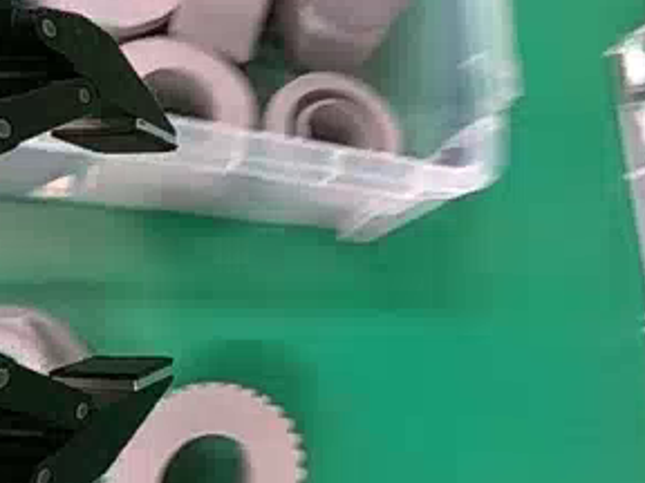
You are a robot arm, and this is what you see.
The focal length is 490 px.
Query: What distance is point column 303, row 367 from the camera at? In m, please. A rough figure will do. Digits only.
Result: 0.35
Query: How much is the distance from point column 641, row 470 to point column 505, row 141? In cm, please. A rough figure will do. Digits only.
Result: 34
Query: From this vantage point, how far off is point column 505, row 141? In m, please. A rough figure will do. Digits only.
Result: 0.47
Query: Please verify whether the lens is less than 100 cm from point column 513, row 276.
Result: Yes
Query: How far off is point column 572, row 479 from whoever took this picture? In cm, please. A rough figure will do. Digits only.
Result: 39
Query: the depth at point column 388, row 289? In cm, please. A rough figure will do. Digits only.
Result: 39
